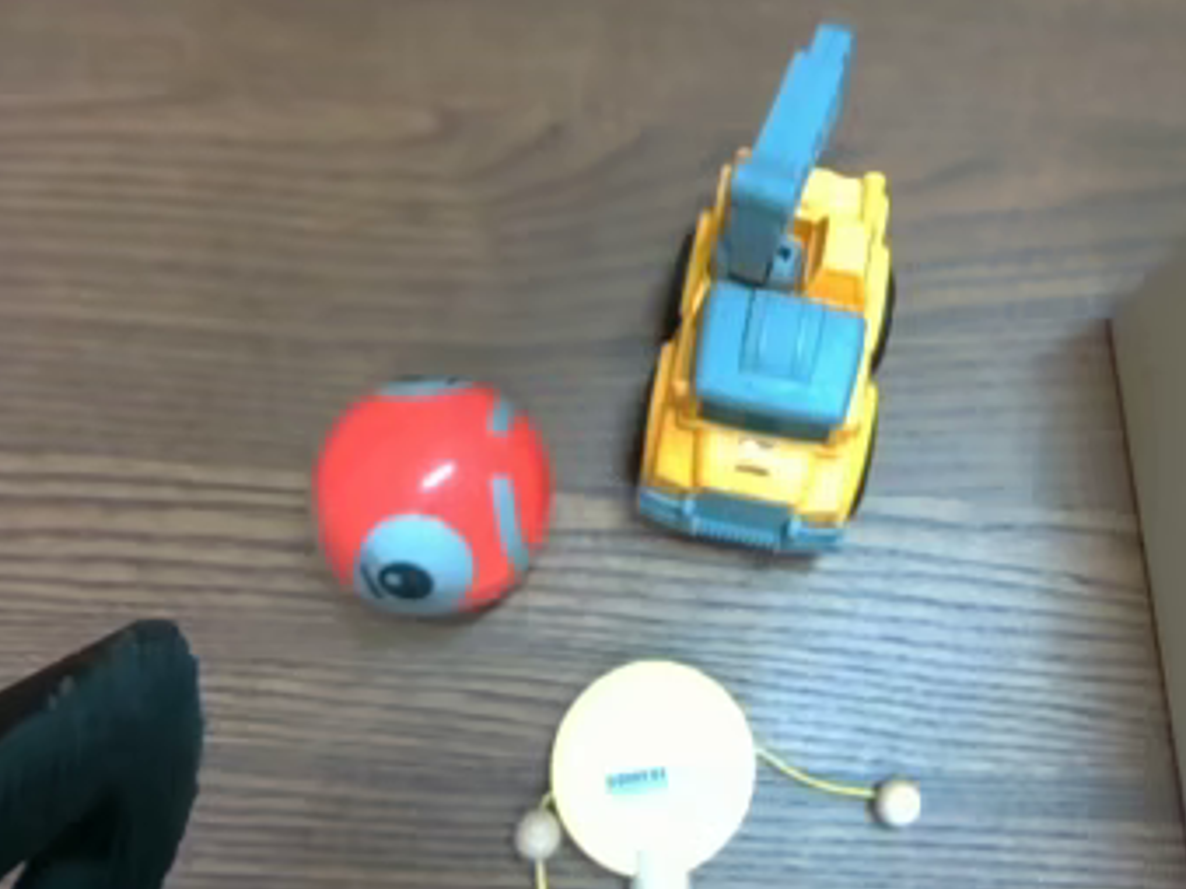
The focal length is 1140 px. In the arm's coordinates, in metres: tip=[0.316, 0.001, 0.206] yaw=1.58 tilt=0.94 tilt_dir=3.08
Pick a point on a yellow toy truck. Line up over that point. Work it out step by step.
Yellow toy truck: pixel (778, 323)
Spot straight below the gripper: (663, 801)
Offset right in the picture ~ 0.020 m
Offset up in the picture ~ 0.102 m
Picture right, in the arm's axes = (cos(yaw), sin(yaw)) = (cos(1.58), sin(1.58)) = (-0.009, 1.000)
Picture up, in the arm's axes = (-sin(yaw), cos(yaw)) = (-1.000, -0.009)
Move = offset right * picture right + offset up * picture up = 0.020 * (-0.009, 1.000) + 0.102 * (-1.000, -0.009) = (-0.102, 0.019) m
Target = tip + move = (0.316, 0.001) + (-0.102, 0.019) = (0.214, 0.020) m
Distance to move = sqrt((-0.102)**2 + 0.019**2) = 0.104 m
Lined up before moving (within 0.02 m)? 0.104 >= 0.02, so no
